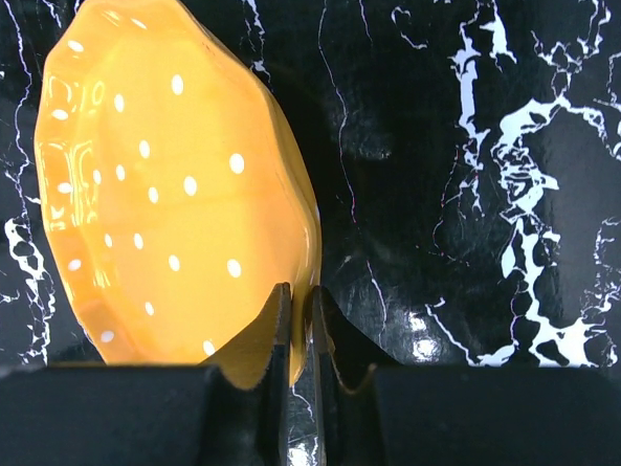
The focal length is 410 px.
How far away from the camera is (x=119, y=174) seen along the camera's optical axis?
21.4 cm

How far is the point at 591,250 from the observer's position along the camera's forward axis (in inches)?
7.75

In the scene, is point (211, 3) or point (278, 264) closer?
point (278, 264)

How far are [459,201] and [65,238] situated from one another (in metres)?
0.222

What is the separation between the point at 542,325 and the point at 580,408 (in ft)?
0.677

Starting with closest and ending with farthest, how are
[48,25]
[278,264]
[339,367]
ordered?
[339,367]
[278,264]
[48,25]

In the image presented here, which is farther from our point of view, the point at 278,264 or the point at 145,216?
the point at 145,216

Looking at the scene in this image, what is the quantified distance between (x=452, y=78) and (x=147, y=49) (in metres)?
0.138

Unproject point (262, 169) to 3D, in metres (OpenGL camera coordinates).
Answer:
(-0.019, 0.025, -0.162)

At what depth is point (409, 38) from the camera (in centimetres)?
19.4

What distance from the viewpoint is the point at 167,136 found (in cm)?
18.8

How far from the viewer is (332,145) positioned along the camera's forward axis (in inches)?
8.38

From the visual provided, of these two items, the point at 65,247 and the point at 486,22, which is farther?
the point at 65,247

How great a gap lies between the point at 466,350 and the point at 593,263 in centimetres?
7.5

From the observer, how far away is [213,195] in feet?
0.604

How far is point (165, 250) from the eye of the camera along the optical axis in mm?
211

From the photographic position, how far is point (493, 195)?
201mm

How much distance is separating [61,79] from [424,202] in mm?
190

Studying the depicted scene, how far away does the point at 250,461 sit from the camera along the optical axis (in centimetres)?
6.0

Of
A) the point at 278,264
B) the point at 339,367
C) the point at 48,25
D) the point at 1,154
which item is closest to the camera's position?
the point at 339,367

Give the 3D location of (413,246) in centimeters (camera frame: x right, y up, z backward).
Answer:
(5.4, -0.7, -21.5)

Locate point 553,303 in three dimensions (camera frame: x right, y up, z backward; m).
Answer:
(0.123, -0.035, -0.206)

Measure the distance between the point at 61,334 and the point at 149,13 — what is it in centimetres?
22.8
